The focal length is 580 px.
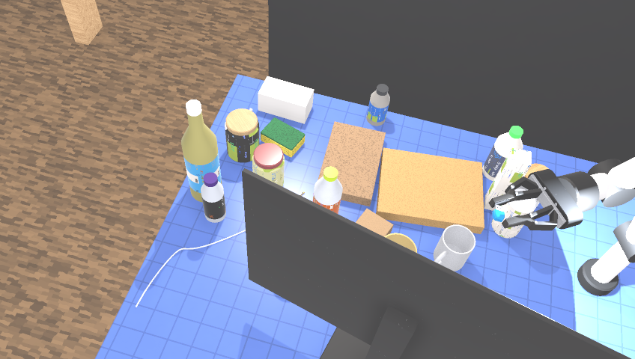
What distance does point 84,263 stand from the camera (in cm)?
219.9

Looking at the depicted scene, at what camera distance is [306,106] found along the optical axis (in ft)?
4.902

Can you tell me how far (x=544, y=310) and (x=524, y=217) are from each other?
1.364ft

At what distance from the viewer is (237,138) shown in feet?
4.499

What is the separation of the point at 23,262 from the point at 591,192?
1.994 meters

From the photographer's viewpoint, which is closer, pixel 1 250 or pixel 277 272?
pixel 277 272

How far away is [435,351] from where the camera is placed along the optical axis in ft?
3.300

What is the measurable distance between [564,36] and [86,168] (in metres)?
1.893

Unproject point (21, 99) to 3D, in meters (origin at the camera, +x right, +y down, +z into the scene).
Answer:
(-1.346, -0.363, 2.638)

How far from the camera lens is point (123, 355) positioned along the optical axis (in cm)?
116.1

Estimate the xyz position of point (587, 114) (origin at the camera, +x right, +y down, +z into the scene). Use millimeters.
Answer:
(844, -205, 1814)

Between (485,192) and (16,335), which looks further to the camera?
(16,335)

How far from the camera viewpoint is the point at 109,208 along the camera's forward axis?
2345 millimetres

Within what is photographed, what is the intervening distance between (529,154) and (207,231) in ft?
2.439

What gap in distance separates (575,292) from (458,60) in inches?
31.20

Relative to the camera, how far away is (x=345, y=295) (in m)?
1.019

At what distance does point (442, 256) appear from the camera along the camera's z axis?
49.45 inches

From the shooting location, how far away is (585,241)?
4.564 feet

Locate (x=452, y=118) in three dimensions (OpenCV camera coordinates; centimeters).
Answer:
(46.2, -20.9, 198.4)

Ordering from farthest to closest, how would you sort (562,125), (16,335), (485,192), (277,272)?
(16,335) > (562,125) > (485,192) > (277,272)

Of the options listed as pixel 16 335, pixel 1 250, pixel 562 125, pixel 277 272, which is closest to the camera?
pixel 277 272

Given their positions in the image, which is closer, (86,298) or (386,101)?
(386,101)

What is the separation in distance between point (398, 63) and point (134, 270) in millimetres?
1239
